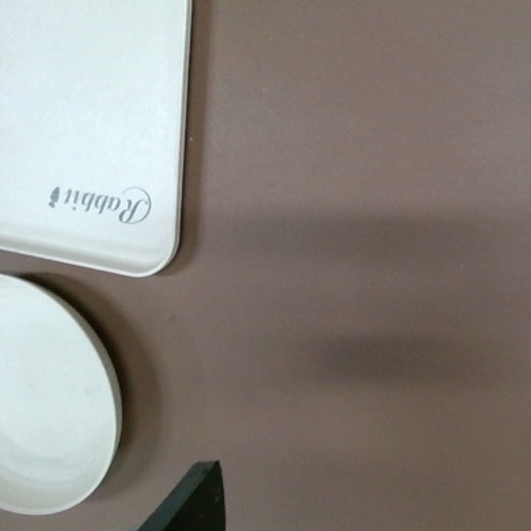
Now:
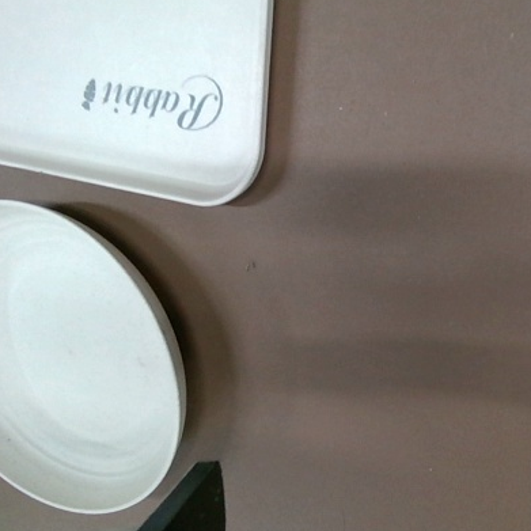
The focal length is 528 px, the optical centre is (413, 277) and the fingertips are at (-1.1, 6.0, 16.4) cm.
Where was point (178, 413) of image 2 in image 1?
[115, 431]
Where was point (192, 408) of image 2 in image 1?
[126, 426]
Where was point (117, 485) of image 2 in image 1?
[63, 491]
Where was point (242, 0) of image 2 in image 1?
[163, 138]
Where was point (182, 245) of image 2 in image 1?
[121, 303]
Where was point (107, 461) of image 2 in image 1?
[56, 472]
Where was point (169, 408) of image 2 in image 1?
[108, 427]
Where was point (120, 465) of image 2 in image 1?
[66, 474]
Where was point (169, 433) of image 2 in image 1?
[107, 447]
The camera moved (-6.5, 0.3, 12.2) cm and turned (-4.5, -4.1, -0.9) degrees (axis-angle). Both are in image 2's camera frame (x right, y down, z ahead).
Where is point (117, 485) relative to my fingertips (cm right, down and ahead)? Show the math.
Same point in image 1: (63, 491)
Lens distortion: small
Corrected for the turn = (63, 491) rotated by (4.5, 4.1, 0.9) degrees = (121, 431)
Parallax in y = 431 - 485 = -54 px
Pixels from centre = 431 - 277 = 154 px
Depth = (focal length * move down - pixels from centre * move ahead) / parallax = (528 * 0.3 - 154 * 12.2) / (-54) = (158.4 - 1878.8) / (-54) = -1720.4 / (-54) = 31.9 cm
Right of the camera: about -18.1 cm
Down from the camera: about 12.7 cm
Offset = (right, down, depth) - fingertips = (-18.1, 12.7, 31.9) - (-1.1, 6.0, 16.4) = (-17.0, 6.7, 15.5) cm
If I closed now, would that point be between the fingertips? no
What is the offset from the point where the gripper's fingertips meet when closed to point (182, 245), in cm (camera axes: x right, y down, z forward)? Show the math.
Same point in image 1: (121, 303)
Lens distortion: small, but there's too little parallax to triangulate reliably
Depth by eye: about 28.8 cm
Right of the camera = (x - centre x) * depth / focal length = (182 - 413) * 28.8 / 528 = -12.6 cm
Down from the camera = (y - centre y) * depth / focal length = (245 - 277) * 28.8 / 528 = -1.7 cm
Offset = (right, down, depth) - fingertips = (-12.6, -1.7, 28.8) - (-1.1, 6.0, 16.4) = (-11.5, -7.7, 12.4) cm
If I closed now, would that point be between the fingertips? no
